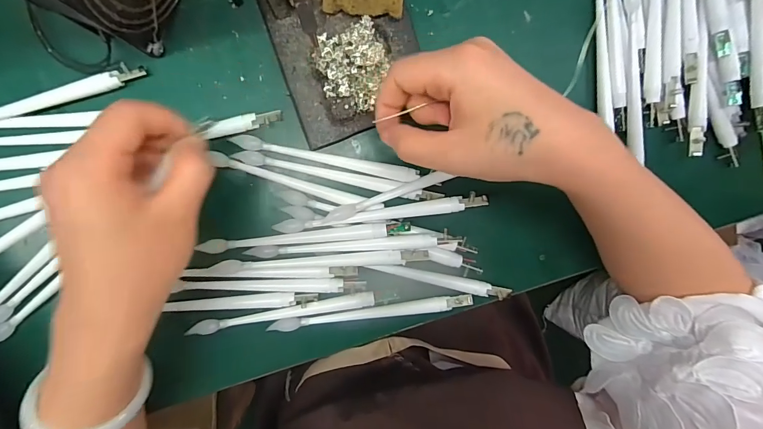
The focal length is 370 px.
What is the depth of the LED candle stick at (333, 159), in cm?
28.2
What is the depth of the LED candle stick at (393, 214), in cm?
28.0
